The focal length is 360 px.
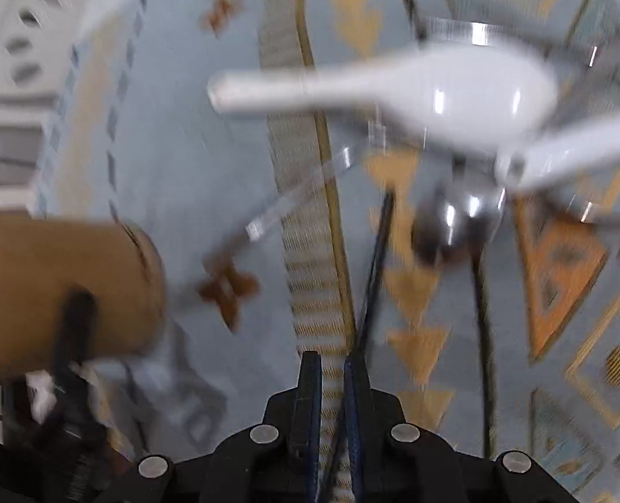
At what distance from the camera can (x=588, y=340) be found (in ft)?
0.38

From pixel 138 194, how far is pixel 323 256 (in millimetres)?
148

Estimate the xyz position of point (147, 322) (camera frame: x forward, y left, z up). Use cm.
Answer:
(19.4, 9.7, -4.1)

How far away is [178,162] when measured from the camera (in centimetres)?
21.4

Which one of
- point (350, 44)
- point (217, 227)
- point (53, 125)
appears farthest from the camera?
point (53, 125)

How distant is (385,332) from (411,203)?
59 mm

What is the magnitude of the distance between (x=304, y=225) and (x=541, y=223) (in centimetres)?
10.9

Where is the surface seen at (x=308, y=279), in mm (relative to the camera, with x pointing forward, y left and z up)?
(172, 1, -13)

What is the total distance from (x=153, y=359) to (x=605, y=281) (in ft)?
0.86

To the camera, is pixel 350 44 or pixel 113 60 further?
pixel 113 60

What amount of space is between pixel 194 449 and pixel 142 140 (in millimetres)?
219

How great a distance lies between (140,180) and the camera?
22.9 cm

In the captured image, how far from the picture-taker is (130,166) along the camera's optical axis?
23.7 centimetres

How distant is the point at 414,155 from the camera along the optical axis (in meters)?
0.15

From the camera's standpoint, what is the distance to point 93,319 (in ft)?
0.51

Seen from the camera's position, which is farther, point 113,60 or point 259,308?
point 113,60

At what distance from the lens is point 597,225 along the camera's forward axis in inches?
4.51

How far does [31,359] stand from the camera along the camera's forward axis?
0.13 metres

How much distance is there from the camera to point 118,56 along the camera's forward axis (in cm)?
27.6

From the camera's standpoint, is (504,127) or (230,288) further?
(230,288)

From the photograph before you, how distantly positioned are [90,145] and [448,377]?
0.32 metres

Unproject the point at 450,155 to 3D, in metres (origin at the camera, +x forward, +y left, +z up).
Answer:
(0.145, -0.061, 0.043)

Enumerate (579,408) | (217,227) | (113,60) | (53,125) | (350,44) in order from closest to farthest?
(579,408), (350,44), (217,227), (113,60), (53,125)
